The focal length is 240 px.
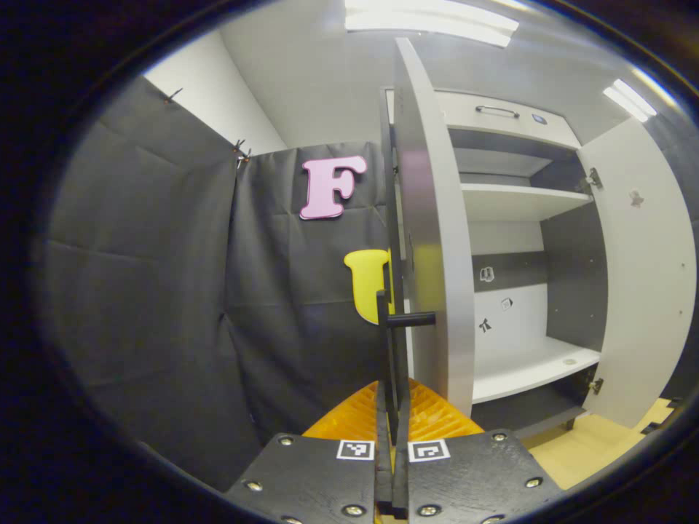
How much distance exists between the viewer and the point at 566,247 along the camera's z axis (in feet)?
1.384

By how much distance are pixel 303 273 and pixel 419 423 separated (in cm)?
77.5

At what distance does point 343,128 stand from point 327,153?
1.227 meters

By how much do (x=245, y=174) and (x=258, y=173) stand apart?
2.82 inches

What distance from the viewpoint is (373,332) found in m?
0.758

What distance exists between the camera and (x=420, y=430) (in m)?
0.078

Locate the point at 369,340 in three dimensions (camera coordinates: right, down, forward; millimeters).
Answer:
(62, 305, 757)

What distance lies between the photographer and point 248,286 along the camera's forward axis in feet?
2.779

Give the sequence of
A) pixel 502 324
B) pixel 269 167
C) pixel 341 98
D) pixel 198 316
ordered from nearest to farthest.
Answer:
pixel 502 324
pixel 198 316
pixel 269 167
pixel 341 98

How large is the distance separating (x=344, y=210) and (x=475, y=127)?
609 mm

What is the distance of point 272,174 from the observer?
3.021 ft

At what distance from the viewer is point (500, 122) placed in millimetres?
277

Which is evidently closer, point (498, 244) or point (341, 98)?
point (498, 244)

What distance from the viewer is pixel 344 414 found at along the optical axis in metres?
0.100

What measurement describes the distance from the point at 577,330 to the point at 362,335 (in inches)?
27.03

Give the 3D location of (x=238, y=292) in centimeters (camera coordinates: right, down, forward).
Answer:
(-44.6, 13.1, 84.7)

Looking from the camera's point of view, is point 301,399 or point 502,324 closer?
point 502,324

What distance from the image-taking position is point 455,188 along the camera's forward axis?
125mm

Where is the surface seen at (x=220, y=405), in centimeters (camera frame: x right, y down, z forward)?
(-57.2, 64.4, 67.2)

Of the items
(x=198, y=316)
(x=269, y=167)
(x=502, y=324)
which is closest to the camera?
(x=502, y=324)

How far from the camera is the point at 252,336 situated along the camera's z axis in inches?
32.10

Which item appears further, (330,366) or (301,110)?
(301,110)

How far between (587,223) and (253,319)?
1.116m
